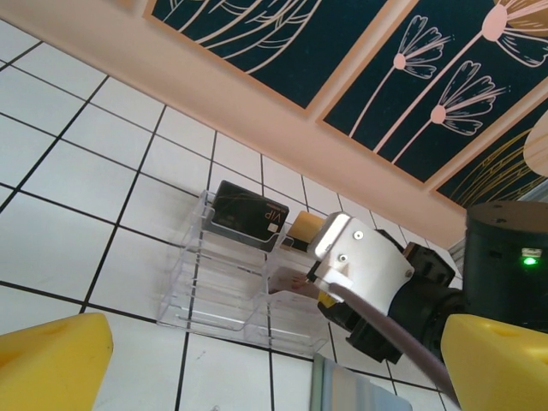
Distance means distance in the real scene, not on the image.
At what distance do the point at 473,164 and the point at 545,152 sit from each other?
0.159 metres

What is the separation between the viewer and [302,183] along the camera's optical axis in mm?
689

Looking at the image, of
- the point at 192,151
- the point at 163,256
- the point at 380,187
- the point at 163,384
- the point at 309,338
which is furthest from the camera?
the point at 380,187

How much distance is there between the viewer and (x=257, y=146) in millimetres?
677

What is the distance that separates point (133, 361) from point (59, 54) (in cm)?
48.1

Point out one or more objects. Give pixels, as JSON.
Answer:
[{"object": "clear box", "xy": [224, 277]}]

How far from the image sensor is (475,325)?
0.082 m

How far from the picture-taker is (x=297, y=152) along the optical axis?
711 millimetres

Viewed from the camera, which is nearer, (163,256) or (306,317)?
(163,256)

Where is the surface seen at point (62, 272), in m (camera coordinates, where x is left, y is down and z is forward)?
(0.193, 0.060, 0.309)

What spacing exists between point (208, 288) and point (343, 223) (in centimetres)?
20.5

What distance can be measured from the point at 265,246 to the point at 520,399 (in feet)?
1.041

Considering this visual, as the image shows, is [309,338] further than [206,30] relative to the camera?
No

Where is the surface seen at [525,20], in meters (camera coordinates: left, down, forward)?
(-0.427, -0.316, 0.567)

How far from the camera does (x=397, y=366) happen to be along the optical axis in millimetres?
486

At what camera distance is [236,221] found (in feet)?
1.176

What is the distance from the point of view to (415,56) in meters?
0.598

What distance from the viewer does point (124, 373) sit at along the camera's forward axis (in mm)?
283
